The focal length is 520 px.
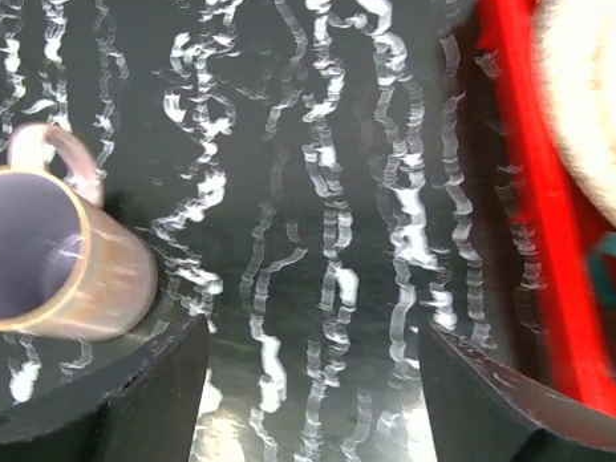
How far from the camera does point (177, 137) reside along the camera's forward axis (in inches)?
16.20

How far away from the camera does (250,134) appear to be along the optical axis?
16.15 inches

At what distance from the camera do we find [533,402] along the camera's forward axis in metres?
0.083

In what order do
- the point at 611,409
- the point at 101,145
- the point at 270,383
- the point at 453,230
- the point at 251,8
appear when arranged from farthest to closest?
1. the point at 251,8
2. the point at 101,145
3. the point at 453,230
4. the point at 270,383
5. the point at 611,409

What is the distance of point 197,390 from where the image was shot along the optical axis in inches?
5.42

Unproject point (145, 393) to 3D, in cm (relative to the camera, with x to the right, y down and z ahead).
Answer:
(-3.0, 3.0, 9.5)

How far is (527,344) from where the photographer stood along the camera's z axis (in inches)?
14.28

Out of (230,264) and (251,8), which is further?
(251,8)

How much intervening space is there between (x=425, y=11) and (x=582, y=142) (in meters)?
0.179

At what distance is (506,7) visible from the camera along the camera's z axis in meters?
0.346

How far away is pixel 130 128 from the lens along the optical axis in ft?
1.360

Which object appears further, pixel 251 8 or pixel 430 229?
pixel 251 8

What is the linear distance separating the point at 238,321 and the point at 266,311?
0.070 feet

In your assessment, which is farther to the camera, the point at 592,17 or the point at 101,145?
the point at 101,145

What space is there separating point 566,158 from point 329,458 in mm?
250

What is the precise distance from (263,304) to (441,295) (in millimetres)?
130

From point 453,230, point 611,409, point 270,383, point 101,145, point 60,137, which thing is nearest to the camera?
point 611,409

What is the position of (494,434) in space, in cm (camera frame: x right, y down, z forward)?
(3.1, 3.3, 8.2)

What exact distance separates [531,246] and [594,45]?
0.144 m

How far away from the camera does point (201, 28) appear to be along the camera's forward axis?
436mm

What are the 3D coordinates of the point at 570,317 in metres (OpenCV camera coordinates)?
(0.152, 0.050, 0.292)

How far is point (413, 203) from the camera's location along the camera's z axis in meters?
0.392

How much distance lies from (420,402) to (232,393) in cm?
13.2
